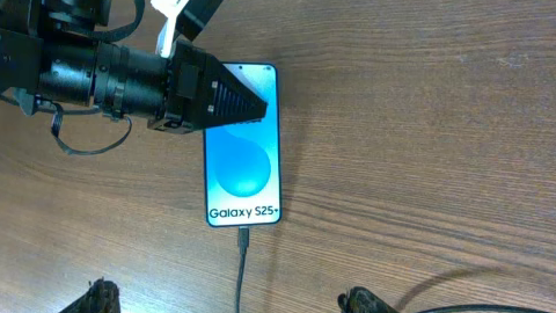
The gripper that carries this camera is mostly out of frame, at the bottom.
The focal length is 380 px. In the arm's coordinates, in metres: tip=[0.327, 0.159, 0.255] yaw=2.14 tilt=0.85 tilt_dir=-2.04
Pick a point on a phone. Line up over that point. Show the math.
Phone: pixel (242, 144)
Spot straight below the gripper: (392, 280)
Offset right in the image: about -0.112 m
Offset up in the image: about 0.122 m
Image right, in the arm's axes = (cos(yaw), sin(yaw)) = (cos(2.14), sin(2.14)) = (-0.539, 0.842)
Image up, in the arm's axes = (-sin(yaw), cos(yaw)) = (-0.842, -0.539)
Move = offset right * image right + offset up * image up = -0.112 * (-0.539, 0.842) + 0.122 * (-0.842, -0.539) = (-0.042, -0.160) m
Goal = tip + move = (0.327, 0.159) + (-0.042, -0.160) = (0.285, -0.001) m
Length of the move = sqrt((-0.042)^2 + (-0.160)^2) = 0.165 m
Already lined up (within 0.02 m)? 0.165 >= 0.02, so no
